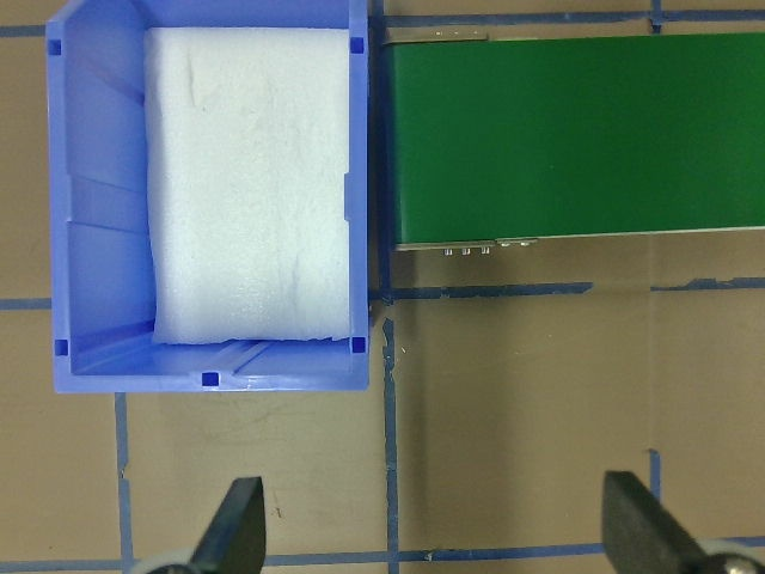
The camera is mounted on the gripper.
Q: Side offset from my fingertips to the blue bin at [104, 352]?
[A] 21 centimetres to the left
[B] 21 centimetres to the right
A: A
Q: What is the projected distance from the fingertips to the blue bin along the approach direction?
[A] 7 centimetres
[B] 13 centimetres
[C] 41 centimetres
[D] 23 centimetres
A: D
